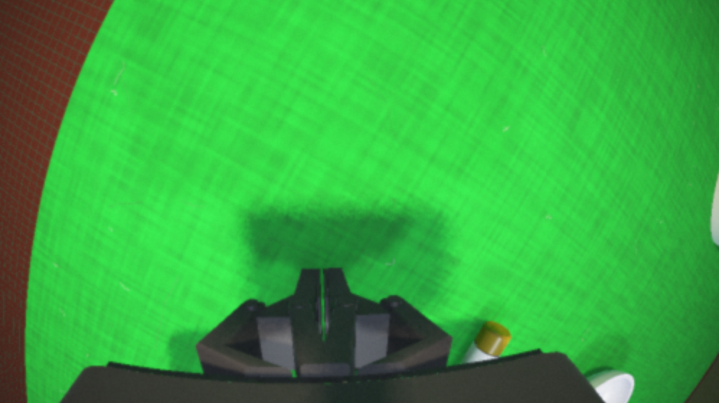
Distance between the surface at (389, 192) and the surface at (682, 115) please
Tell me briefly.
Around 8.0 in.
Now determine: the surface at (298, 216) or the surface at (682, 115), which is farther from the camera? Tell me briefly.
That would be the surface at (682, 115).
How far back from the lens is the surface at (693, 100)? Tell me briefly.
Estimated at 5.9 in.
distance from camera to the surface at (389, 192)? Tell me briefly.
Somewhere near 5.3 in.
